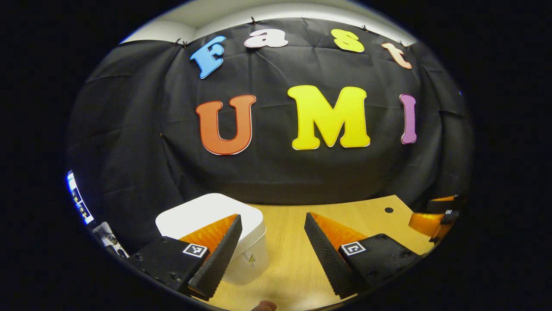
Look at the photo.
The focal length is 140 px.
1. does the surface at <221, 245> sit closer to the lens than the white plastic bin at <248, 241> does
(1) No
(2) Yes
2
2. In this picture, how far from the camera is the surface at <203, 156>?
(1) 60 cm
(2) 113 cm
(3) 32 cm
1
3. how far away is the surface at <203, 156> from the surface at <221, 245>
(1) 32 cm
(2) 61 cm
(3) 17 cm
2
